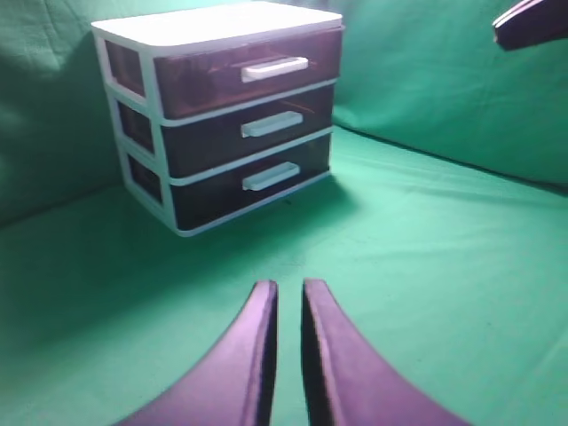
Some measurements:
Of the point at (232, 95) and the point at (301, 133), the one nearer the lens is the point at (232, 95).
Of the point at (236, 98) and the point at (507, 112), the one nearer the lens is the point at (236, 98).
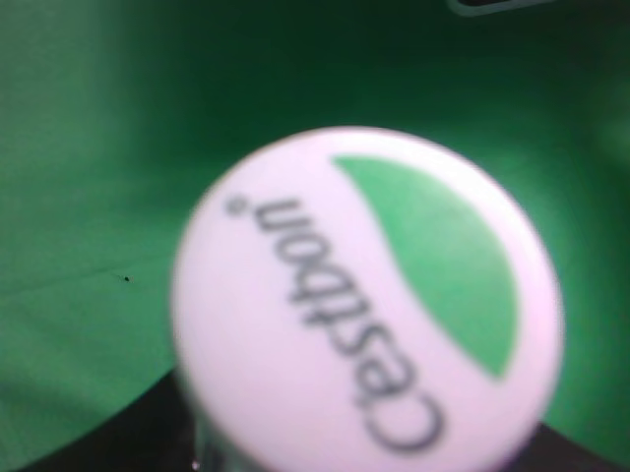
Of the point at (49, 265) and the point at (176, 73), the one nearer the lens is the point at (49, 265).
